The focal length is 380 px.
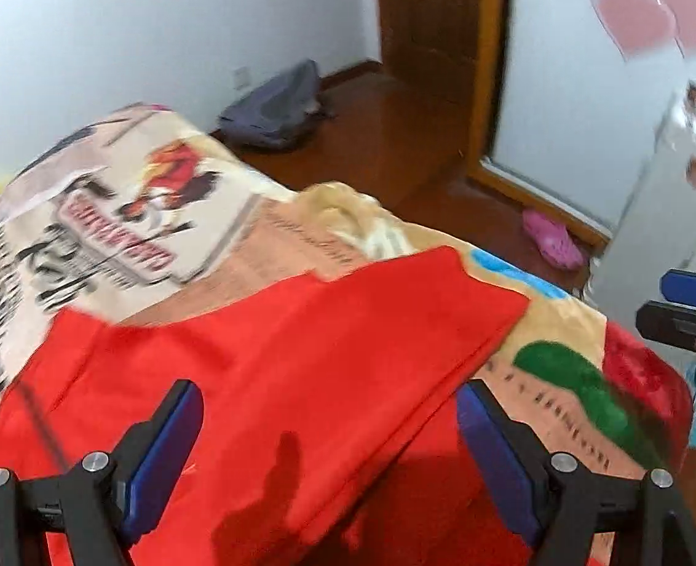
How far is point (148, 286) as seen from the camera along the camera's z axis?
35.9 cm

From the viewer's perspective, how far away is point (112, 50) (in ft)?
3.04

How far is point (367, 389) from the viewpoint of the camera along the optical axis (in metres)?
0.20

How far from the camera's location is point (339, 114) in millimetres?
1619

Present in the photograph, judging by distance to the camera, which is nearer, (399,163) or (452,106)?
(399,163)

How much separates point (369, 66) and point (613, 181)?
1.53 m

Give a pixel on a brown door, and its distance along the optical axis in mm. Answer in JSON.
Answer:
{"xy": [439, 13], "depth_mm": 1390}

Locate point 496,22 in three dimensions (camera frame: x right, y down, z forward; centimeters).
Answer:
(39.6, -67.7, 76.1)

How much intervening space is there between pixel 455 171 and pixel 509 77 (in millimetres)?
442

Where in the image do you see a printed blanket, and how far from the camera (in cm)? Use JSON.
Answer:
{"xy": [108, 233], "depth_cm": 43.2}

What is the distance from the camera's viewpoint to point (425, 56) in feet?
5.30

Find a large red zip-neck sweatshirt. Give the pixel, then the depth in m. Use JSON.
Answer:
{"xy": [280, 368], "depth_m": 0.218}

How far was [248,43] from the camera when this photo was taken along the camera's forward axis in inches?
52.27

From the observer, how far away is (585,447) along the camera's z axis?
0.562 feet

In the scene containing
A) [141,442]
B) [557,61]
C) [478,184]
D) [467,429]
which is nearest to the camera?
[141,442]

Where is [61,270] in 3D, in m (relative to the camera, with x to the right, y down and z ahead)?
(-0.363, -0.017, 0.380)

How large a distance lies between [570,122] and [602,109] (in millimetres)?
112

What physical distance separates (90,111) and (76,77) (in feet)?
0.46

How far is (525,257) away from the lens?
102.3 cm

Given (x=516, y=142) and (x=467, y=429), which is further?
(x=516, y=142)
